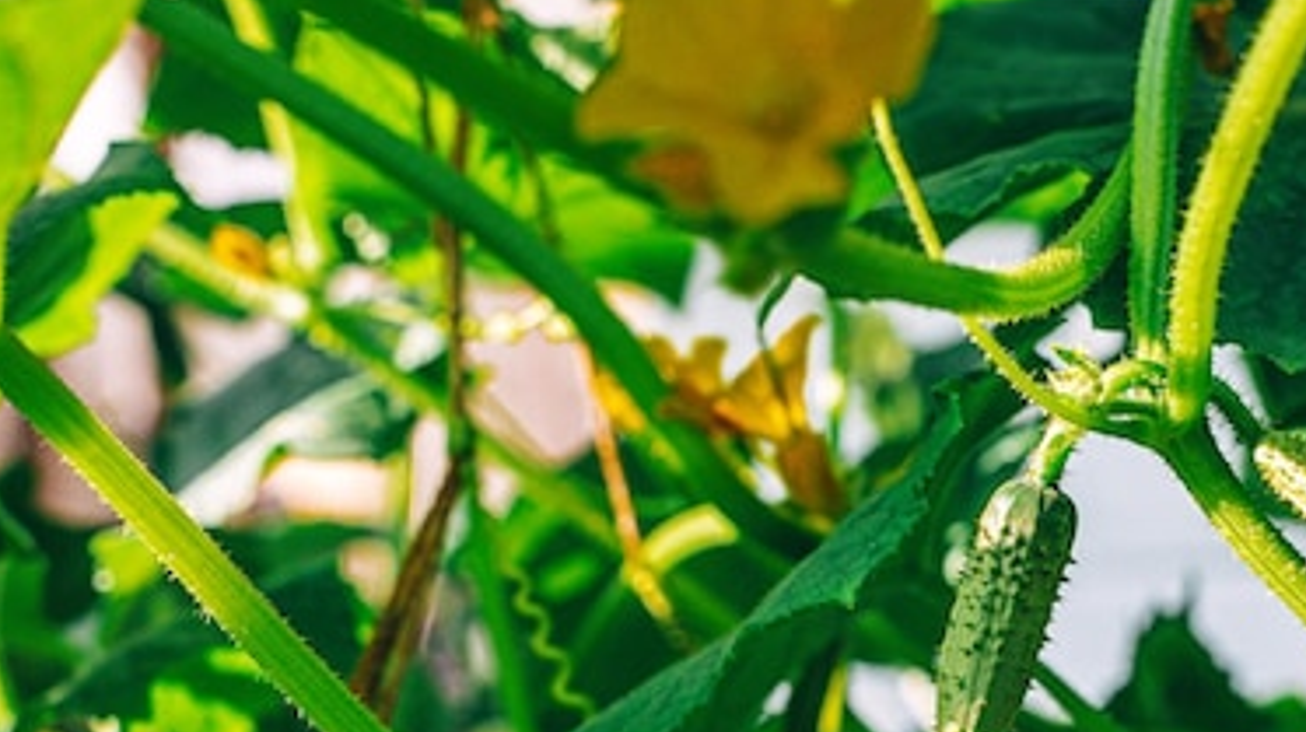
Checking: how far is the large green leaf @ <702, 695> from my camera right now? 51.3 cm.
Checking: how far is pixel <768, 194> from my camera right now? 40.2 cm.
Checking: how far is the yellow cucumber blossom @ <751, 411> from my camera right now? 61.4 cm.
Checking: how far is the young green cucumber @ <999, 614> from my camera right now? 50.7 cm.
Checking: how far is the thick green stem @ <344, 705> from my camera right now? 50.5 cm.
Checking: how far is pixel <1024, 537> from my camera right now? 50.6 cm.
